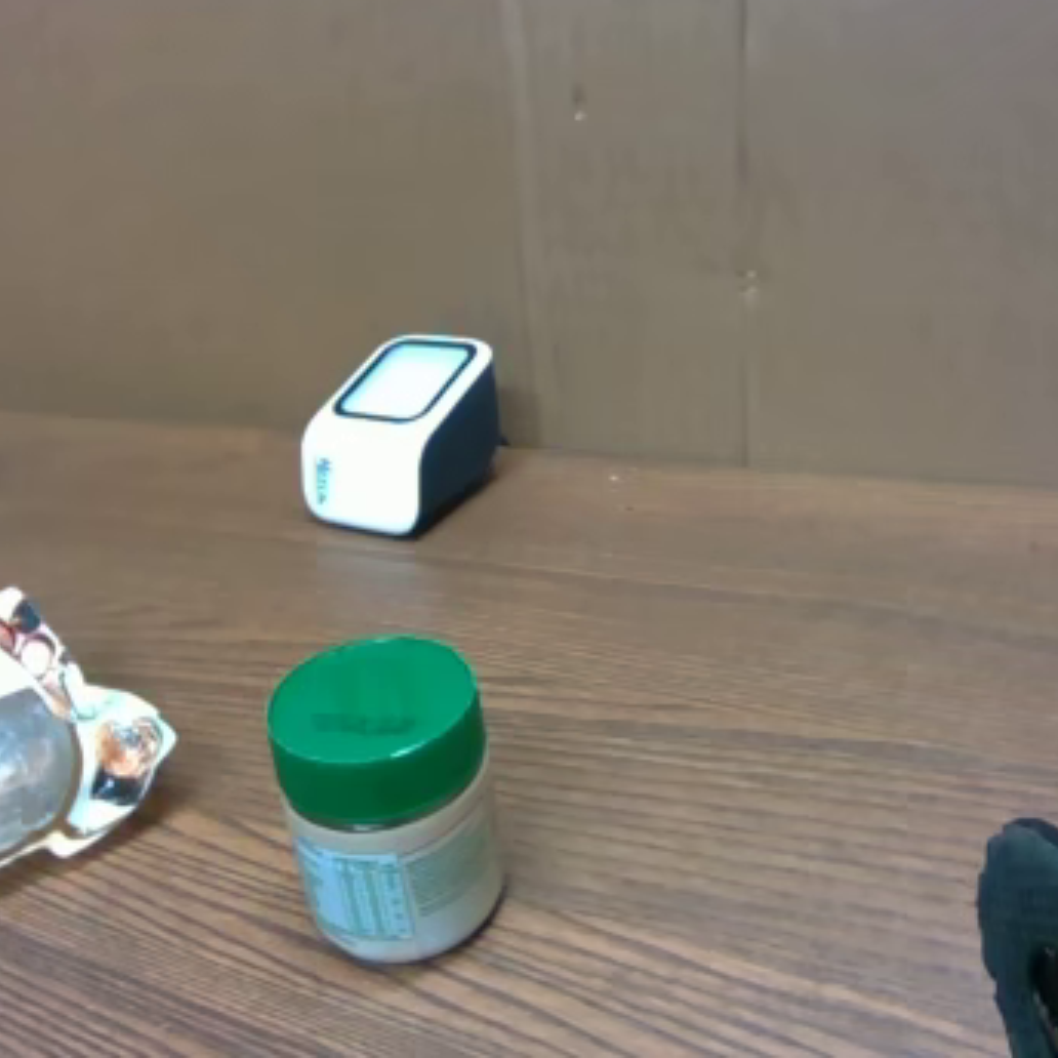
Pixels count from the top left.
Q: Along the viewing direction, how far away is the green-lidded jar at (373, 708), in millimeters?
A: The distance between the lens and the green-lidded jar at (373, 708) is 305 mm.
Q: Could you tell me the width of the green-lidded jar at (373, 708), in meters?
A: For the green-lidded jar at (373, 708), the width is 0.061 m.
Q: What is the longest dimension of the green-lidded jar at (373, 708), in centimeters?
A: Judging from the image, the green-lidded jar at (373, 708) is about 10.1 cm long.
